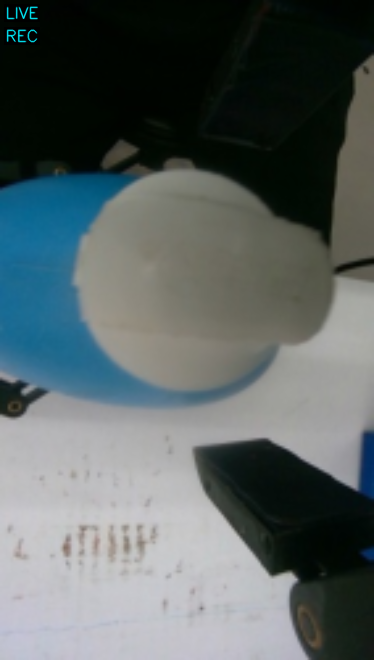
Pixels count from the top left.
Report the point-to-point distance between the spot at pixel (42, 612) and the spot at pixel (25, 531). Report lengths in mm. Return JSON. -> {"value_mm": 63}
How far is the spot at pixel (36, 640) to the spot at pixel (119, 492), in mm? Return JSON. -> {"value_mm": 120}
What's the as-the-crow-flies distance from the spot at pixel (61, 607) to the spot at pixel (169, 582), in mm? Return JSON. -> {"value_mm": 84}
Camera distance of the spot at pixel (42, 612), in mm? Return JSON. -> {"value_mm": 255}
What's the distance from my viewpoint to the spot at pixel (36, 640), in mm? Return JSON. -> {"value_mm": 254}
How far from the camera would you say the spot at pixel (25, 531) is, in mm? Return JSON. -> {"value_mm": 256}
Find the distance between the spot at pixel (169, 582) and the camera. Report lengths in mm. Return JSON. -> {"value_mm": 274}
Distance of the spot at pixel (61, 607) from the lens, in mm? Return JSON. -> {"value_mm": 258}
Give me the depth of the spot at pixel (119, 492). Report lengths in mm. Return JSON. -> {"value_mm": 270}
